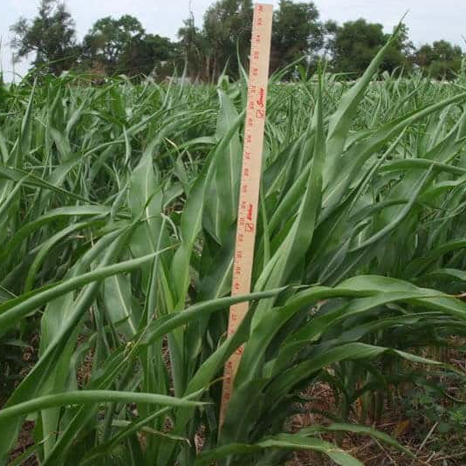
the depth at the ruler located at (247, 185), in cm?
225 centimeters
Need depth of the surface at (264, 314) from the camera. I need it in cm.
218 centimeters
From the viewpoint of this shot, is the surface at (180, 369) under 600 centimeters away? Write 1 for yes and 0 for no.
1
